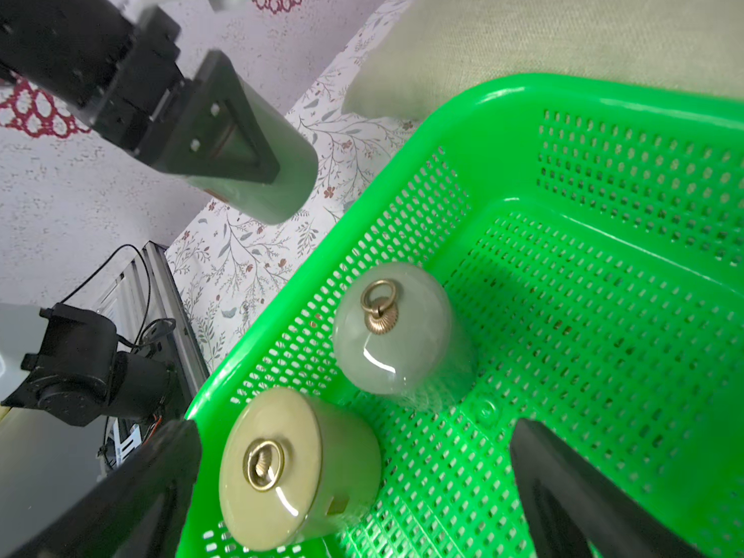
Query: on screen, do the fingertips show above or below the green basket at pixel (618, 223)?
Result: Below.
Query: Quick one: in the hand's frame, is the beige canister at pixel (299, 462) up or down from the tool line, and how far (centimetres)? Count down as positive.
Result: +10.2
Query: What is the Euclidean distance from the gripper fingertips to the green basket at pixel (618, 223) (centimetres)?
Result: 25.1
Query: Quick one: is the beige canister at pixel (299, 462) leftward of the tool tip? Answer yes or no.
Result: Yes.
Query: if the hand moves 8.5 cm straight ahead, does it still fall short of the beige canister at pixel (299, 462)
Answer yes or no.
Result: No.
